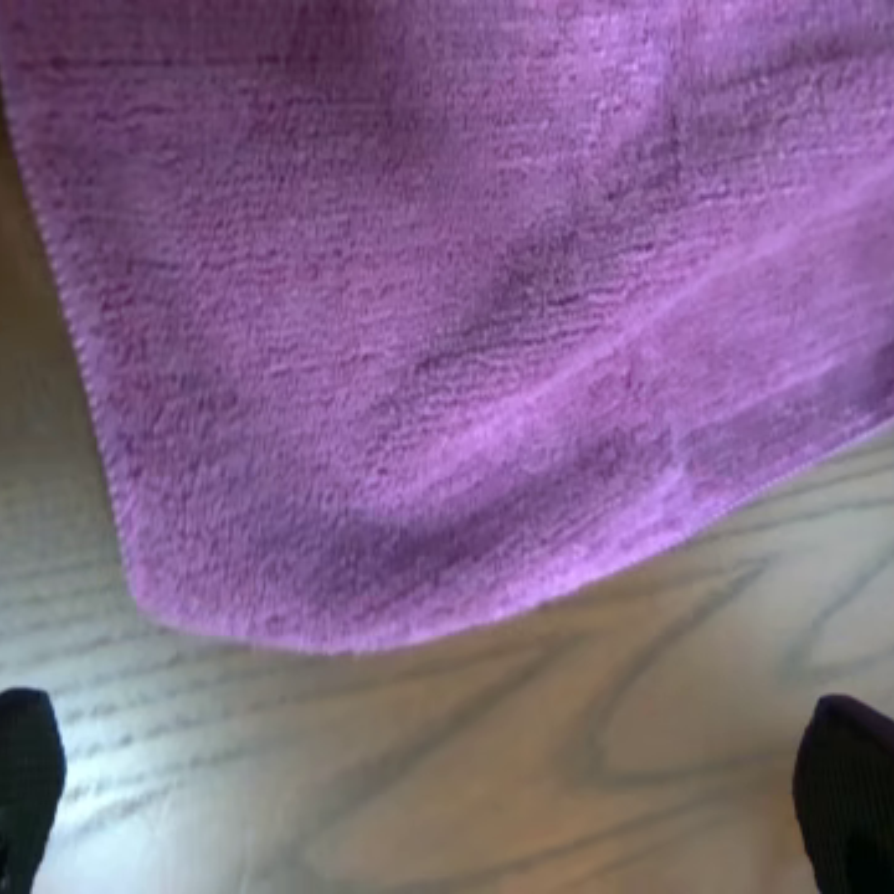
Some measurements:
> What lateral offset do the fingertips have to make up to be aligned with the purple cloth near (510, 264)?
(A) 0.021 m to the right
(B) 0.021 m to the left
A
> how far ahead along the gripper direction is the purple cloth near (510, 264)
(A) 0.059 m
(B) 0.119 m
B
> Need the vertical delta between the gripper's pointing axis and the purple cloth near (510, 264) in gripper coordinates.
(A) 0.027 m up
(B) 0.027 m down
A
